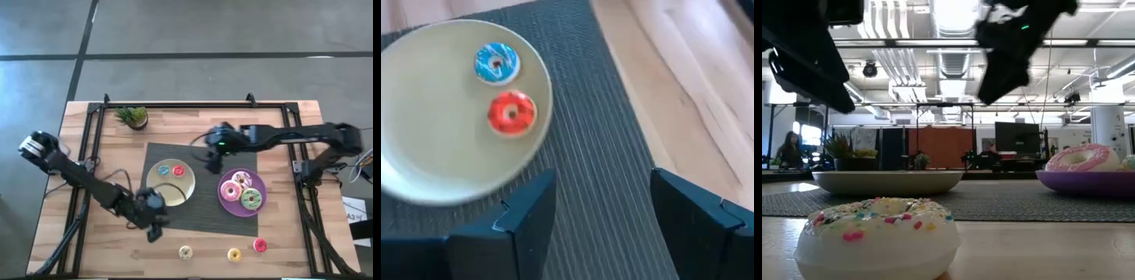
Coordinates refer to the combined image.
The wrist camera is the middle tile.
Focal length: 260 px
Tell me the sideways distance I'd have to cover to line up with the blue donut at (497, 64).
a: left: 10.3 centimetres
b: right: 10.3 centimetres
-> a
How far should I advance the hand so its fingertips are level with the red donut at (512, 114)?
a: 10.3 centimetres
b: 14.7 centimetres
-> b
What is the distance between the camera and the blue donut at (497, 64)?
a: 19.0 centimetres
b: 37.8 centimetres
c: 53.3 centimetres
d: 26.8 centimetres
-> d
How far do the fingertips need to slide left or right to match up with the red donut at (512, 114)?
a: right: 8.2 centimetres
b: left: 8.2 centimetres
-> b
